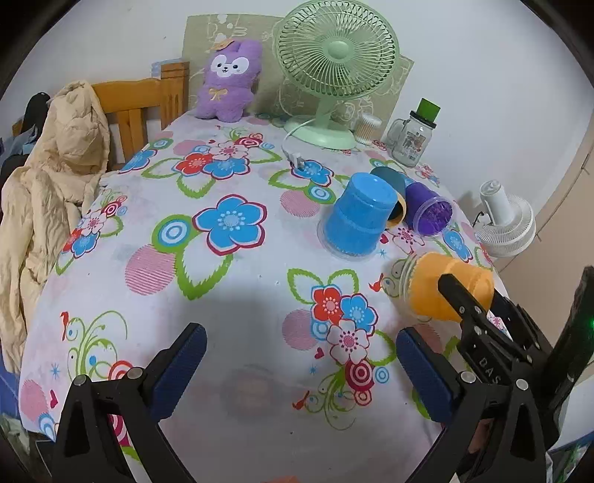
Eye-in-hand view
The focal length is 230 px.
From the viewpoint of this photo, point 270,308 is 0.196 m away.
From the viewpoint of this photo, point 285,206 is 0.285 m away.
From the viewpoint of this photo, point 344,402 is 0.157 m away.
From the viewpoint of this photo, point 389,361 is 0.186 m away.
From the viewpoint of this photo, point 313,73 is 0.298 m away.
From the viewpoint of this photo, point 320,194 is 0.320 m away.
